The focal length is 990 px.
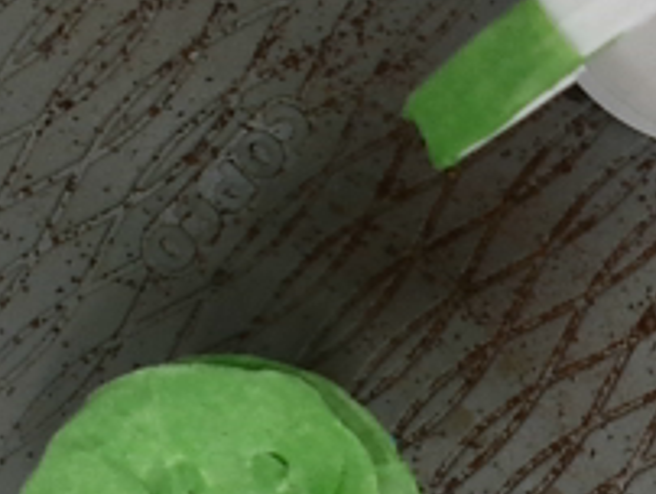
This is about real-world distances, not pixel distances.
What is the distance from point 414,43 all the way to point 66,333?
2.95 inches

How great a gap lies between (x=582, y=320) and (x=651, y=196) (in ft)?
0.076

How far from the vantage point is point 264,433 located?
12.4cm

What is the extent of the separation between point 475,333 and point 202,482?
0.058 metres

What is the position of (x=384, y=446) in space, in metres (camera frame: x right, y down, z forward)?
(0.007, 0.025, 0.122)

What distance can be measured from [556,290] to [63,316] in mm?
82

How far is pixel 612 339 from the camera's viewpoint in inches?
6.47

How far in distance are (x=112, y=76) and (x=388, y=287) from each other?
0.189 ft

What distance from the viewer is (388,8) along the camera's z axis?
167 millimetres

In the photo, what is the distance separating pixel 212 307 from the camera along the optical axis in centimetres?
16.4

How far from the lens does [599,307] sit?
0.165 m

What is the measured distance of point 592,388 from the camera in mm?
164

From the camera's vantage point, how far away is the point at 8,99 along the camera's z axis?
0.541 feet

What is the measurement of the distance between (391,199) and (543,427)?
0.147ft

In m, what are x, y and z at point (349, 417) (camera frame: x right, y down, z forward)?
(0.003, 0.021, 0.122)

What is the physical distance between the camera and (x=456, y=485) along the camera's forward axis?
16.2 cm

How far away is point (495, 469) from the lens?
16.3cm

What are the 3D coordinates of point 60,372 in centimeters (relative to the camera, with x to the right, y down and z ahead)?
(-4.4, 2.1, 16.2)
